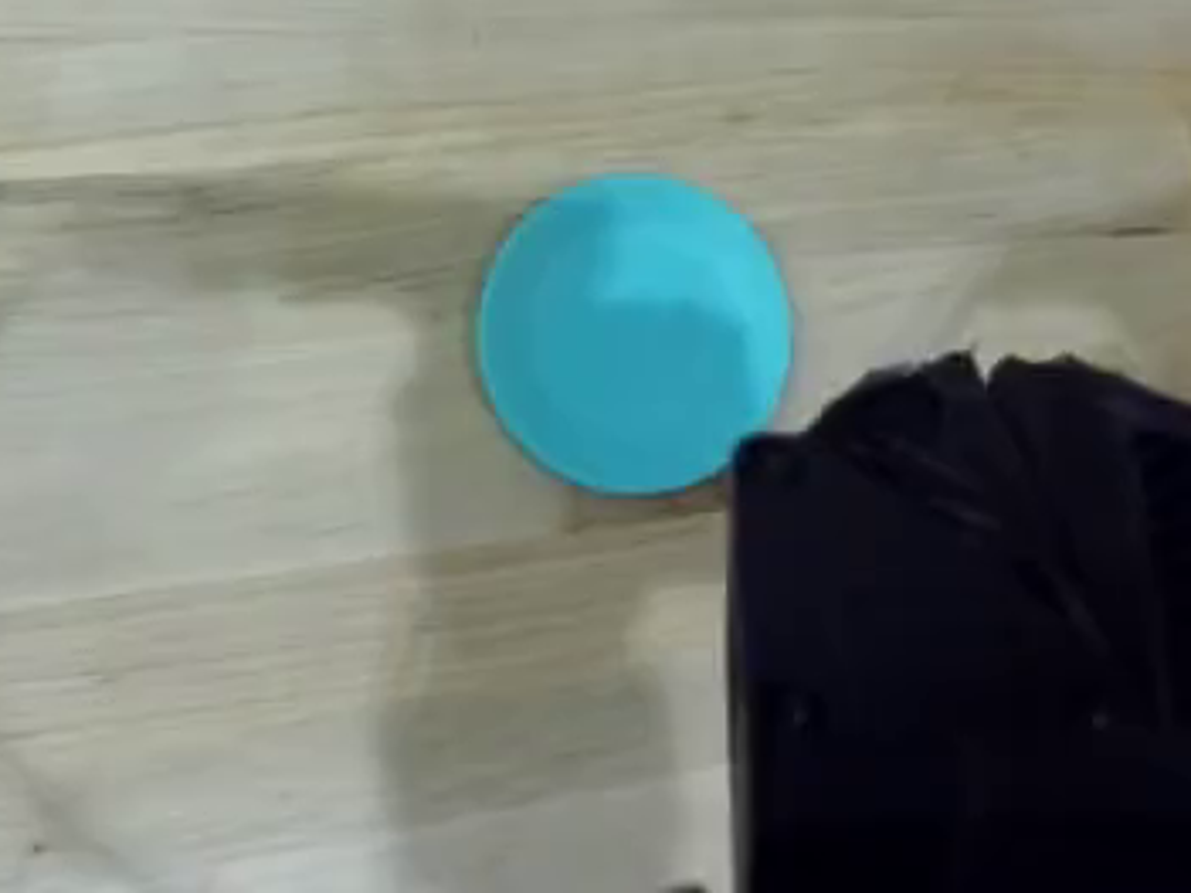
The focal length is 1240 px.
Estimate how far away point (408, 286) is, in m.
0.43
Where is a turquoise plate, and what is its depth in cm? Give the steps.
Location: (636, 334)
Opposite edges: (632, 174), (632, 494)
Size in pixels = 494 - 174 = 320 px
True size ~ 11.5 cm
Depth = focal length * true size / size in pixels = 1240 * 11.5 / 320 = 44.6 cm
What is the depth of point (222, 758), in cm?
40.9
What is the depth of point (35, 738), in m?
0.40
